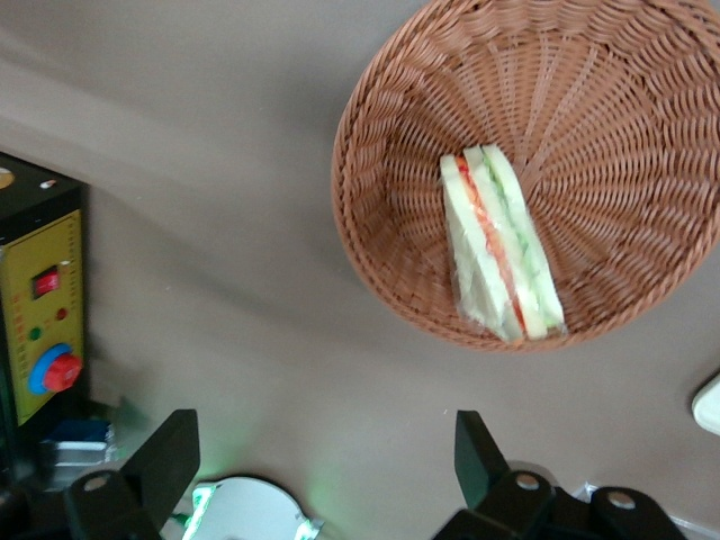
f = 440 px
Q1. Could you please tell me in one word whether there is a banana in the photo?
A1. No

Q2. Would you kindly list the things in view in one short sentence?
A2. There is a wrapped sandwich in a woven basket, a black and yellow control box, black gripper jaws, and a rounded white object with green light around it.

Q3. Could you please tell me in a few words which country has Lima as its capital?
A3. Peru

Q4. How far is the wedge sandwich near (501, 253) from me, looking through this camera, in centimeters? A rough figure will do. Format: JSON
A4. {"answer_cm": 31}

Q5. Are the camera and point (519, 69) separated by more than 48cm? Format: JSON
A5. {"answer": false}

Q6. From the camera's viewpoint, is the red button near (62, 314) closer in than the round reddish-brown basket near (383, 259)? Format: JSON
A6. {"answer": false}

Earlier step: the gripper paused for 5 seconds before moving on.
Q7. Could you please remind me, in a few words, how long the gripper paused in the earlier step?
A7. 5 seconds

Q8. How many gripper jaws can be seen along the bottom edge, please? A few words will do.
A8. Two jaws

